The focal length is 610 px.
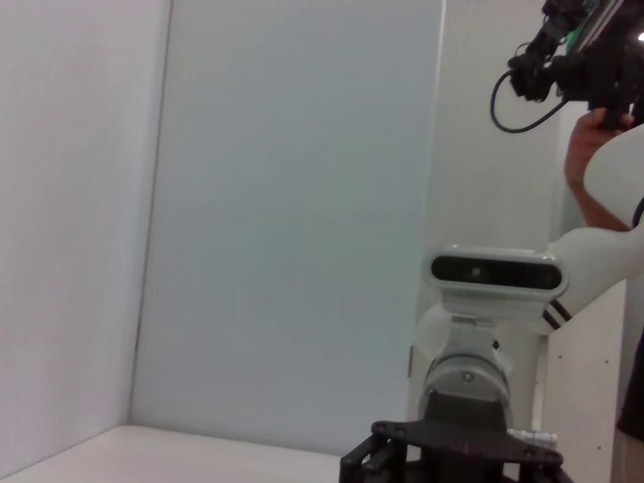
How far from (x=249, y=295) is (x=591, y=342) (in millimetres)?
956

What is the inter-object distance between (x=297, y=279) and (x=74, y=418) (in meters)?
0.32

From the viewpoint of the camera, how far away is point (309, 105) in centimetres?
81.8

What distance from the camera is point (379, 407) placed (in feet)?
2.67

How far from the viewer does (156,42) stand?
0.83m

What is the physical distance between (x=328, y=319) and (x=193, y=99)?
35.4 centimetres

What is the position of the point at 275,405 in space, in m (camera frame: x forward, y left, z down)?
(0.836, 0.054, 0.219)

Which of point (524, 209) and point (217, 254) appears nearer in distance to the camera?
point (217, 254)

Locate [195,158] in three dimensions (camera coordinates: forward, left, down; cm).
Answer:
(84.5, 16.5, -11.8)

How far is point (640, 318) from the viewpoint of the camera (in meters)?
1.42

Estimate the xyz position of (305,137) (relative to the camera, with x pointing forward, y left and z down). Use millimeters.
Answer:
(820, 13, -143)

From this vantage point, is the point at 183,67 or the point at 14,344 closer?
the point at 14,344

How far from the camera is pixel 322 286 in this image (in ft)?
2.69

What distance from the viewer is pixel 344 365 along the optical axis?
81.9cm

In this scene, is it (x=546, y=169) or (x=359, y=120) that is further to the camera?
(x=546, y=169)

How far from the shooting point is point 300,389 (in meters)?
0.83

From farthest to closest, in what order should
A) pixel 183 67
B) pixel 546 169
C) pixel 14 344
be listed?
pixel 546 169, pixel 183 67, pixel 14 344

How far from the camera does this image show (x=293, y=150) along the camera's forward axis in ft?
2.70

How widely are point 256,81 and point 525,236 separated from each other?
0.73 m

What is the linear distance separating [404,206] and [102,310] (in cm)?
40.4

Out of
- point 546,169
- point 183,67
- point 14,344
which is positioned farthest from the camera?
point 546,169

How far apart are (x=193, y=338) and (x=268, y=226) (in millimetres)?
188

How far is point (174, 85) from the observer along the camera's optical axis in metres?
0.85
